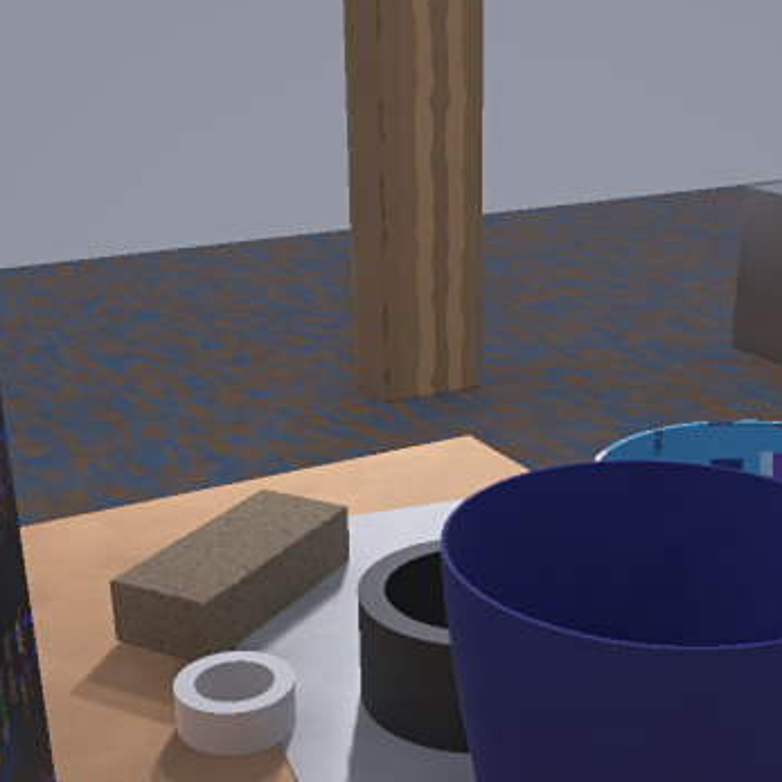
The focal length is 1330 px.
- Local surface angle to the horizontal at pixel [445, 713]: 90°
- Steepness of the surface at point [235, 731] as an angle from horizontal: 90°
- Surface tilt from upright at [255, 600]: 0°
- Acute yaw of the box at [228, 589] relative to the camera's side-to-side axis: 61°
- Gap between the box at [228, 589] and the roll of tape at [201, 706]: 2cm
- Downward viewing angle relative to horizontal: 18°
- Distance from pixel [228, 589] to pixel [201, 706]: 8cm
